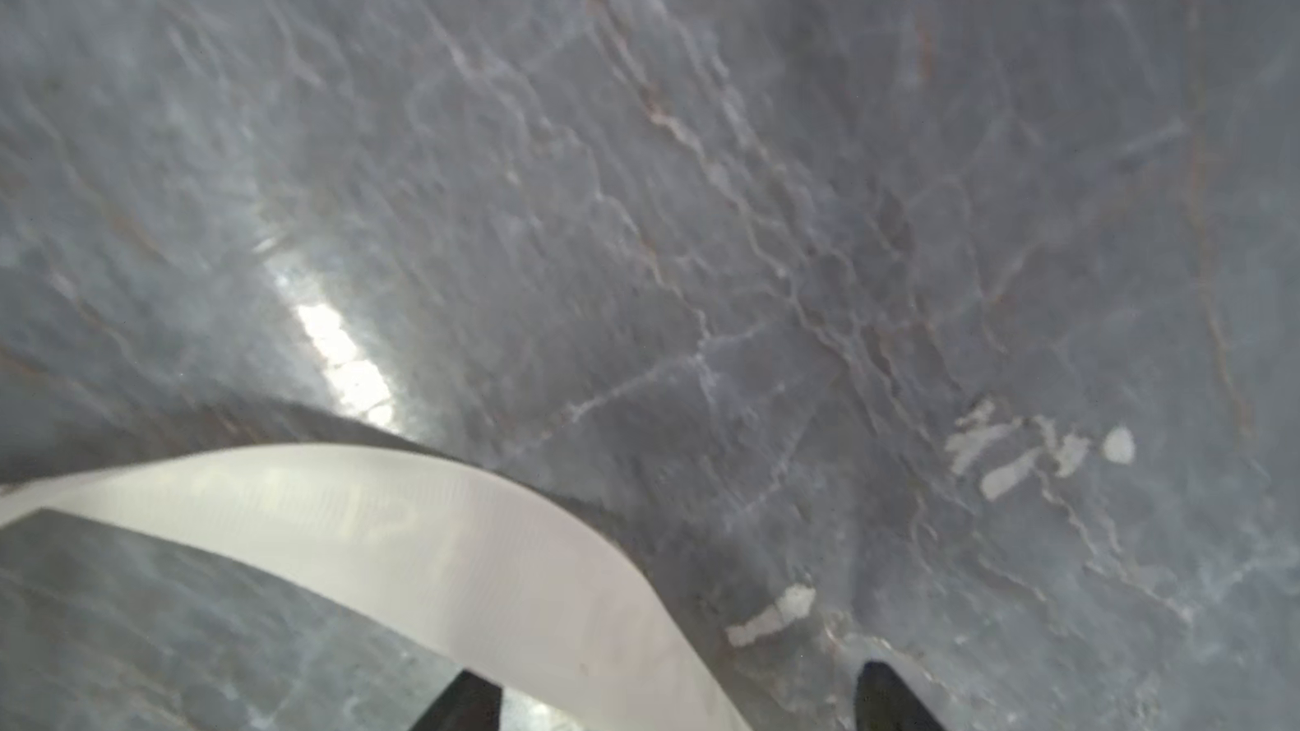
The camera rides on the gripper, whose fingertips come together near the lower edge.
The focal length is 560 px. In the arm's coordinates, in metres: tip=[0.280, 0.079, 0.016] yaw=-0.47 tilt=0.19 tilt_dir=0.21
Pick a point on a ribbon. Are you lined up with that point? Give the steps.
Ribbon: pixel (377, 515)
Going straight down, the gripper lands at: (650, 660)
Offset right in the image ≈ -0.042 m
Offset up in the image ≈ 0.032 m
Image right, in the arm's axes = (cos(yaw), sin(yaw)) = (cos(-0.47), sin(-0.47)) = (0.892, -0.453)
Image up, in the arm's axes = (-sin(yaw), cos(yaw)) = (0.453, 0.892)
Move = offset right · image right + offset up · image up = -0.042 · (0.892, -0.453) + 0.032 · (0.453, 0.892) = (-0.023, 0.048) m
New position = tip + move = (0.280, 0.079) + (-0.023, 0.048) = (0.257, 0.127) m
Length of the move = √((-0.023)² + 0.048²) = 0.053 m
Lined up (within 0.02 m)? 0.053 ≥ 0.02, so no
